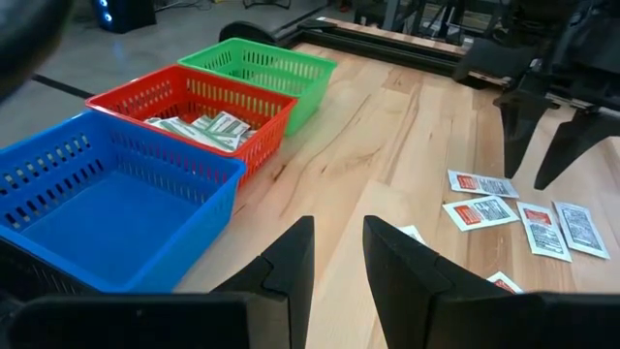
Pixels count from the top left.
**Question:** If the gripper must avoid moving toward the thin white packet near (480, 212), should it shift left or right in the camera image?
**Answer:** left

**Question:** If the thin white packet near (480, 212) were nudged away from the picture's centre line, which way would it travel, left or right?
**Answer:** right

